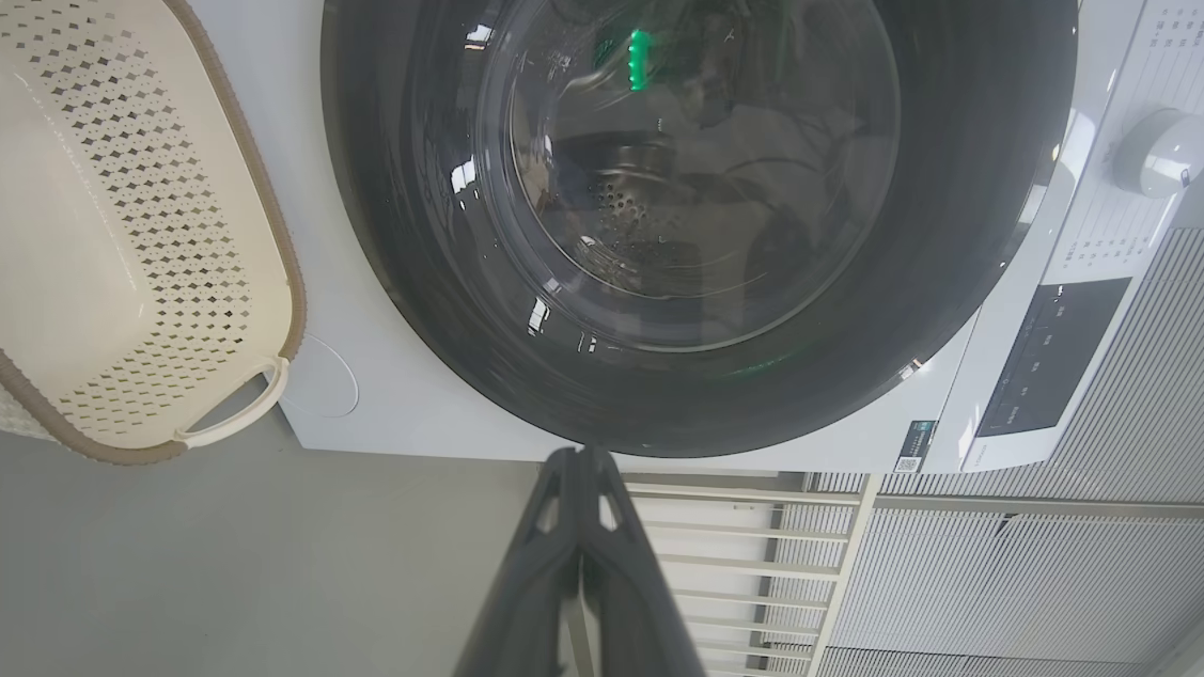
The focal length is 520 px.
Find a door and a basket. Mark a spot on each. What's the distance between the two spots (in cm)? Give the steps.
Door: at (444, 262), depth ≈ 38.8 cm
Basket: at (72, 209), depth ≈ 37.5 cm
Offset in the image plane ≈ 28.8 cm
Depth offset = 38.8 − 37.5 = 1.3 cm
Total distance = √(offset in the image plane² + depth offset²) = √(28.8² + 1.3²) = 28.8 cm
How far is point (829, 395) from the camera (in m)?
0.407
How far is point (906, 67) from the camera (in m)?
0.319
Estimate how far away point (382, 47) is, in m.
0.316
